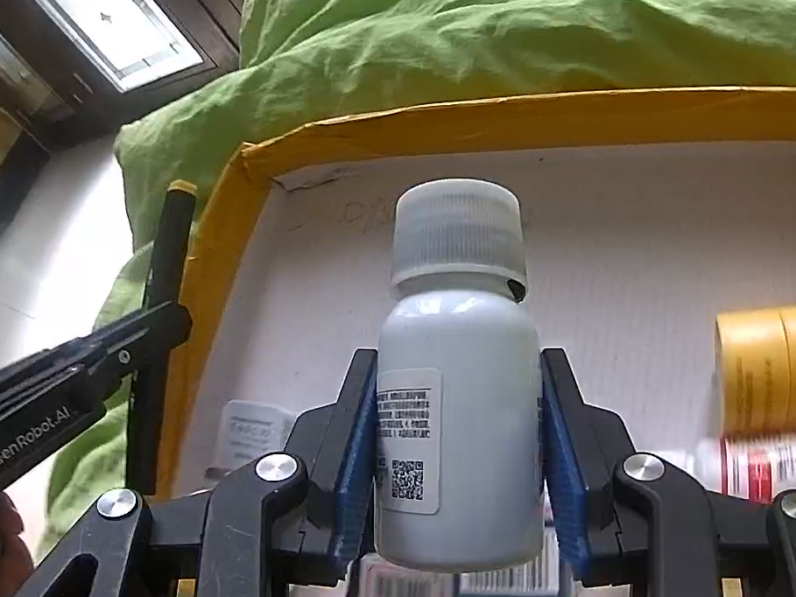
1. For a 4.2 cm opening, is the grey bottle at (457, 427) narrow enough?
yep
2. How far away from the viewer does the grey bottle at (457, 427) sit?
The grey bottle at (457, 427) has a depth from the camera of 8.9 cm.
